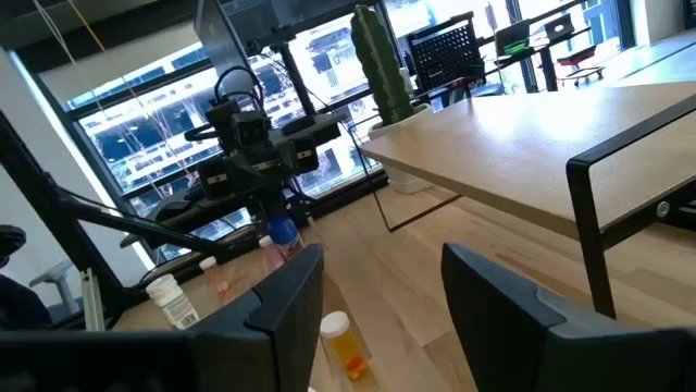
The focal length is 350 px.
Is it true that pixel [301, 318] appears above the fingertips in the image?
No

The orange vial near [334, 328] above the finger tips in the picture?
No

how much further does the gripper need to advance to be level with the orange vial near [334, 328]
6.0 in

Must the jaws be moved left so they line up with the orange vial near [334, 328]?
Yes

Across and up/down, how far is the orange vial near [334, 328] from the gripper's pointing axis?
1.1 in left and 6.2 in down

